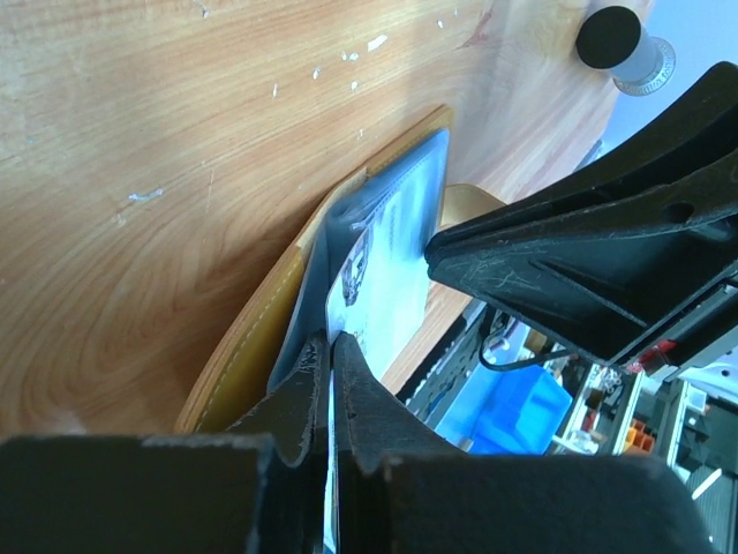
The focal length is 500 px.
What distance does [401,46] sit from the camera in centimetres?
14.7

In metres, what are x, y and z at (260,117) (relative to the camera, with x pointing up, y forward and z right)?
(0.035, 0.108, -0.024)

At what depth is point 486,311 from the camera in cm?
46.3

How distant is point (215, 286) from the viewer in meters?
0.118

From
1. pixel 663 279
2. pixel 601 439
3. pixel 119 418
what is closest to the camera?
pixel 119 418

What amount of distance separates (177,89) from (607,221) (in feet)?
0.466

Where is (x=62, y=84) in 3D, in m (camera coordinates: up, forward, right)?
(0.028, 0.070, -0.045)

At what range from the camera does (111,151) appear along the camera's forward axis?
81mm

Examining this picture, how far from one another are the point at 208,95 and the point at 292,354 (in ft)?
0.216

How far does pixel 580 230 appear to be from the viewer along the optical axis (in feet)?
0.566

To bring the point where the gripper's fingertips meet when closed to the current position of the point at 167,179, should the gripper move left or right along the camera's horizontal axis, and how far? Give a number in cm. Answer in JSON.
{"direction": "left", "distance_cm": 2.7}

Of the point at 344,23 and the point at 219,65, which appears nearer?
the point at 219,65

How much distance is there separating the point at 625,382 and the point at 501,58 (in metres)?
5.580

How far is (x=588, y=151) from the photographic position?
2.036ft

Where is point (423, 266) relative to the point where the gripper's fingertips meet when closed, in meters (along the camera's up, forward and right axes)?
(0.024, 0.063, 0.034)

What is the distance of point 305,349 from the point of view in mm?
125

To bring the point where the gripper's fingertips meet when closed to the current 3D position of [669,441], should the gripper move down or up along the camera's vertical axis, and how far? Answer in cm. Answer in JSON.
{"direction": "down", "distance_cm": 144.3}

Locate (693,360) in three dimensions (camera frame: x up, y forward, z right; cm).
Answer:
(-3.1, 19.2, 12.0)

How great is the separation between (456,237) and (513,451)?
2.256ft

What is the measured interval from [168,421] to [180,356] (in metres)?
0.020

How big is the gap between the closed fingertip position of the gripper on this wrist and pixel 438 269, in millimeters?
58

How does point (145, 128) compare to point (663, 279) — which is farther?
point (663, 279)

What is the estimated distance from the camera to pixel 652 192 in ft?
0.557

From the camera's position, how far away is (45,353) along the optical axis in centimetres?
8.5

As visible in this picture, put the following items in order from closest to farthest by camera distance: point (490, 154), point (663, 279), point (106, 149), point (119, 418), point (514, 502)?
point (514, 502)
point (106, 149)
point (119, 418)
point (663, 279)
point (490, 154)

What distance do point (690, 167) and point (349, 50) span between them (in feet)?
0.431

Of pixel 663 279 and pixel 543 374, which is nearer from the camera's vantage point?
pixel 663 279
